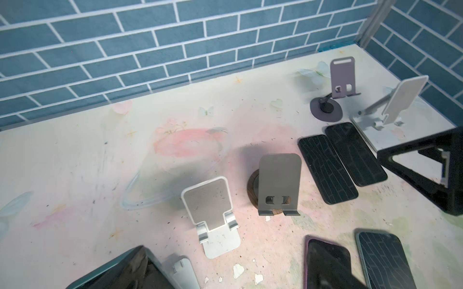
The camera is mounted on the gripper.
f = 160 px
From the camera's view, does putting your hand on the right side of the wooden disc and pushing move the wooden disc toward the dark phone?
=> yes
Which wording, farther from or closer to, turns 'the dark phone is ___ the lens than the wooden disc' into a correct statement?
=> closer to
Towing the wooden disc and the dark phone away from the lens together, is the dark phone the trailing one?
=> yes
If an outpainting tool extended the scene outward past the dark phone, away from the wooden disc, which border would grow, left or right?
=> left
